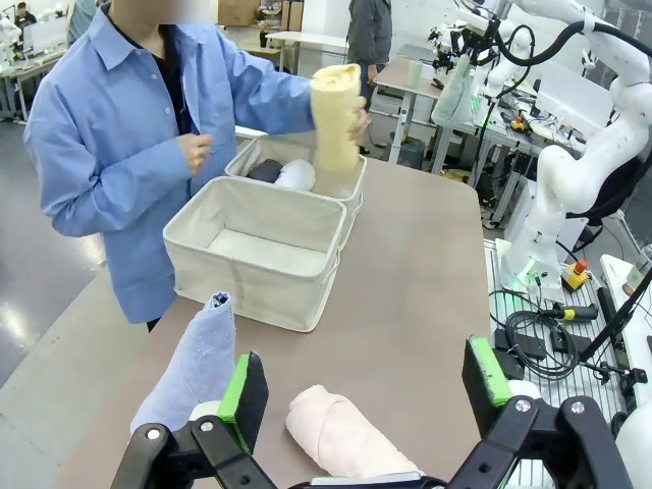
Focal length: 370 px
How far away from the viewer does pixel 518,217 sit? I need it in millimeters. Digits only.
2308
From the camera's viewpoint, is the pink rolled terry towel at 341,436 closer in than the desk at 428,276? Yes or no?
Yes
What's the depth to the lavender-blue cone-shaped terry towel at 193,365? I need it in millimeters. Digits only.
411
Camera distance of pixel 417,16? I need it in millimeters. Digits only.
3346
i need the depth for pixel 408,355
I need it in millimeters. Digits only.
619
